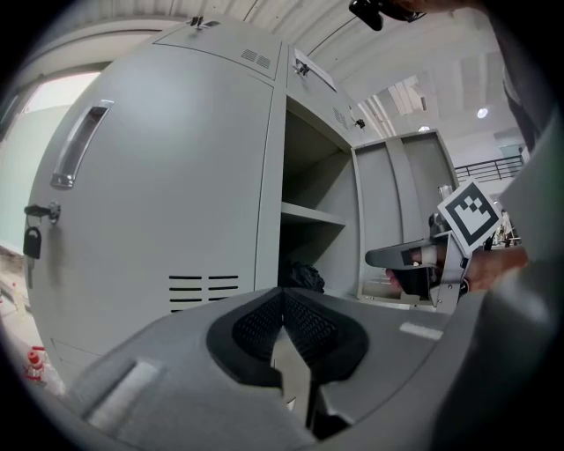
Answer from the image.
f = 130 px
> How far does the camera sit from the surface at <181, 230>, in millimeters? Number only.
106
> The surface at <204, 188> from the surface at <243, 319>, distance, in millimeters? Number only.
120
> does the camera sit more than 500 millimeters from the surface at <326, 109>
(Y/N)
N.
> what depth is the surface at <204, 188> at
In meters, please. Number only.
0.12
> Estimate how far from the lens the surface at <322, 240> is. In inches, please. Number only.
17
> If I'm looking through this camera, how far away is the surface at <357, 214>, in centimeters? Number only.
33
